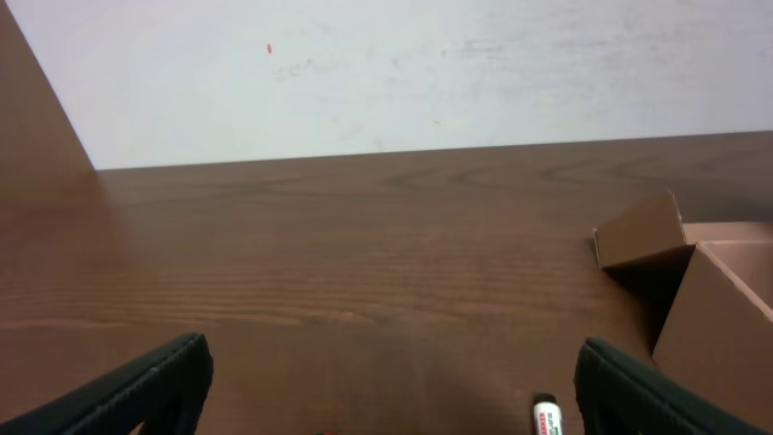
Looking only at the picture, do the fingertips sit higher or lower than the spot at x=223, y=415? higher
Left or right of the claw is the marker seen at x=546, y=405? right
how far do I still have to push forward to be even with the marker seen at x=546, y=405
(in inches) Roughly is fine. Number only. 4
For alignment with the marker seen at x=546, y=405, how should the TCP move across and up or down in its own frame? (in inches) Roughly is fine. 4 right and 5 down
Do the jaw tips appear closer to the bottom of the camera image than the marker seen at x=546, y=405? no
